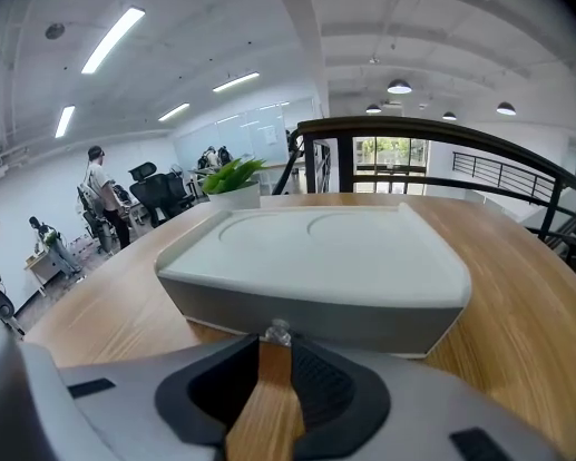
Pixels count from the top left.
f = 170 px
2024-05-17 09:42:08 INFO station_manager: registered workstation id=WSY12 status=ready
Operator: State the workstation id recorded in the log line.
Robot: The workstation id in the log line is WSY12.
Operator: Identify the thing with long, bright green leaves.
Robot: A potted plant
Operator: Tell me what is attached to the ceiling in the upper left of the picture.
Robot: Long, bright strip lights are attached to the ceiling there.
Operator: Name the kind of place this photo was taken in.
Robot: An indoor office or workshop
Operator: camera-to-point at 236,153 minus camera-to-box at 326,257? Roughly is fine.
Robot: 4.4 m more distance.
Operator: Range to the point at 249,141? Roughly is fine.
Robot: Estimated at 4.4 m.
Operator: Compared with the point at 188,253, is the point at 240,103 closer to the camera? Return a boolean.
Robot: false
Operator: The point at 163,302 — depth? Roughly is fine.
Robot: The point at 163,302 sits about 0.2 m away.
